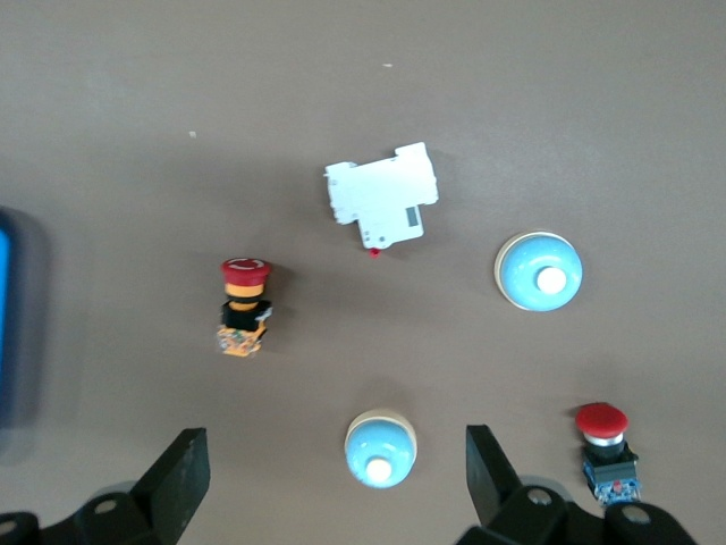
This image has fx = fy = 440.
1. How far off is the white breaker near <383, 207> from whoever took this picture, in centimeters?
approx. 32.2 centimeters
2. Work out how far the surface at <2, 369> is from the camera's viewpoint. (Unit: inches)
approx. 16.6 inches
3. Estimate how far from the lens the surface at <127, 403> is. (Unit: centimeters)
approx. 41.5 centimeters
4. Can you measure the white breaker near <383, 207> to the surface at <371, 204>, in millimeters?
approx. 9 millimeters
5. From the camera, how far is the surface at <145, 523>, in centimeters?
approx. 9.6 centimeters
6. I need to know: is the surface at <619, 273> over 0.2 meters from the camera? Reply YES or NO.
YES
